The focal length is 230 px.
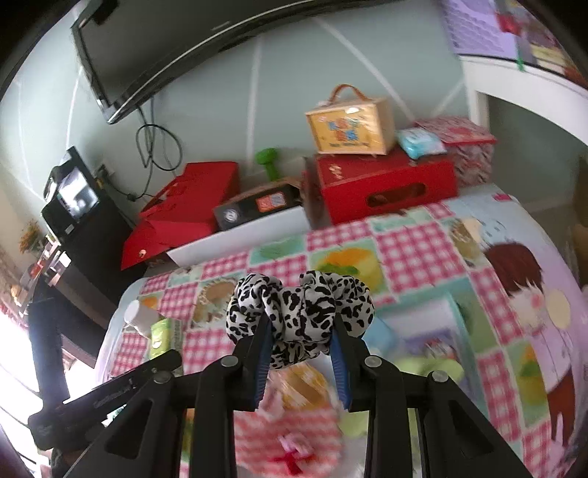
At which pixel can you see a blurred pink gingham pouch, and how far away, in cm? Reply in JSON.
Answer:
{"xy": [290, 438], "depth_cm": 18.4}

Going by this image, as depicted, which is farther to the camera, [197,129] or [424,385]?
[197,129]

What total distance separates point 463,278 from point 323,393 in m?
0.244

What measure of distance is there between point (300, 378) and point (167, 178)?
0.817 m

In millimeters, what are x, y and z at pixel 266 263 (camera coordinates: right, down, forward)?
(-58, 7, 421)

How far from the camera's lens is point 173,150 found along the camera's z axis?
2.096 feet

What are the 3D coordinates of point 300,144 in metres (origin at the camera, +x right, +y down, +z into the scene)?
(0.007, -0.358, 0.641)

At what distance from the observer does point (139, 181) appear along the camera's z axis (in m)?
0.707

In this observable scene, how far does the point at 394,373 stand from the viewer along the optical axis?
65 millimetres

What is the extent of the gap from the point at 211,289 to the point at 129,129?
2.325ft

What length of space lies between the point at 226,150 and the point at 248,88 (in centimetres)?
21.9

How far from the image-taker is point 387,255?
33.7cm

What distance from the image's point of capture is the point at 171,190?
57.5cm

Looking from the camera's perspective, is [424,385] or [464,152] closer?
[424,385]

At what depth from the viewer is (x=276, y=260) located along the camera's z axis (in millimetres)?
419

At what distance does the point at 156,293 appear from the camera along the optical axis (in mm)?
491

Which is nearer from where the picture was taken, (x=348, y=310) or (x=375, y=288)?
(x=348, y=310)

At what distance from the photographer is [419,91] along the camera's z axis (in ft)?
1.550

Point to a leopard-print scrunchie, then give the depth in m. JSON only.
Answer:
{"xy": [300, 313], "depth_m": 0.111}
